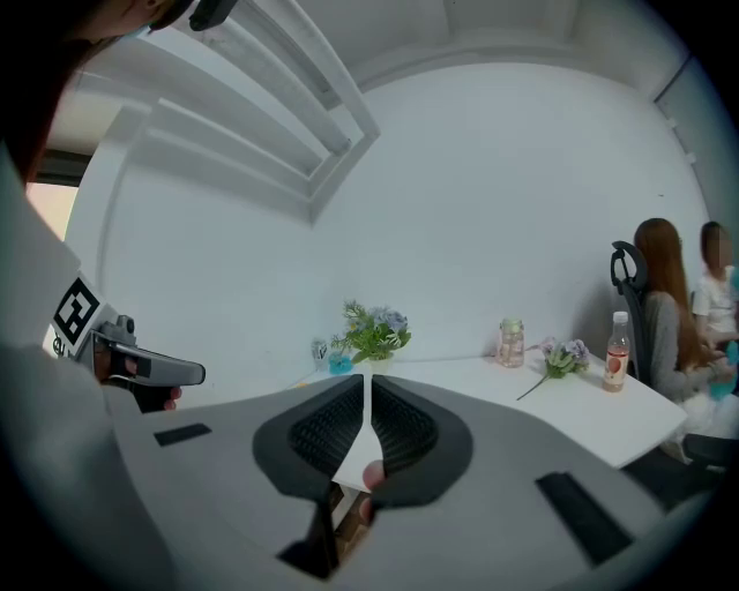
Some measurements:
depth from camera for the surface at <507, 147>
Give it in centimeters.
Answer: Roughly 54.1 cm.
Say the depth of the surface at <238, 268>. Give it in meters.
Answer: Roughly 0.561 m.
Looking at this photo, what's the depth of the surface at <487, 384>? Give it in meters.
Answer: Roughly 0.444 m.
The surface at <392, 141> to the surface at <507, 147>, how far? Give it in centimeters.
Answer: Roughly 57.0 cm.
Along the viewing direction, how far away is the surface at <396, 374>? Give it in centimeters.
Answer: Roughly 66.8 cm.
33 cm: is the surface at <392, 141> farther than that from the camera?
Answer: Yes.
